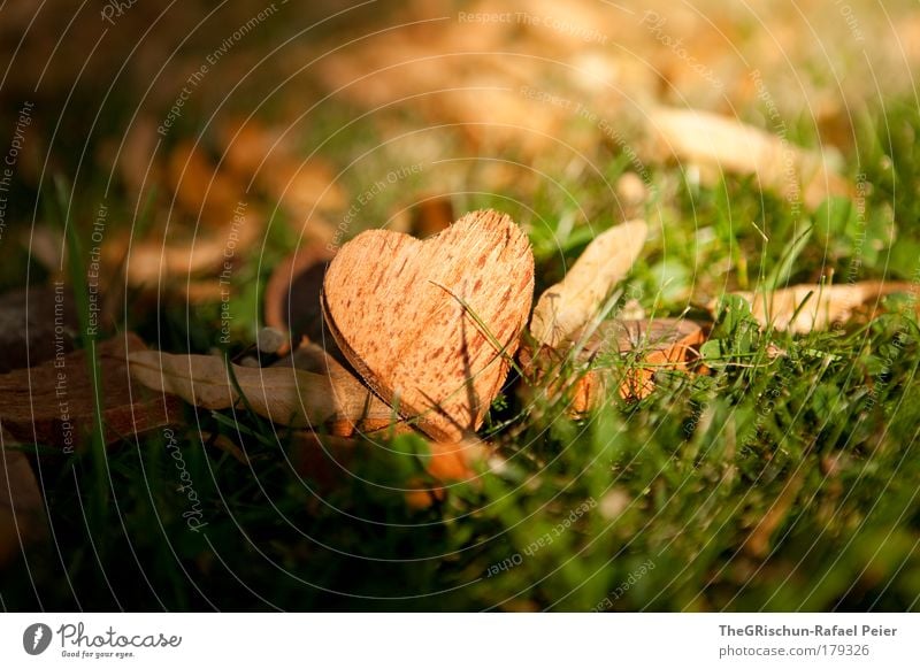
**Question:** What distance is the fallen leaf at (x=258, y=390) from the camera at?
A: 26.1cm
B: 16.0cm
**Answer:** A

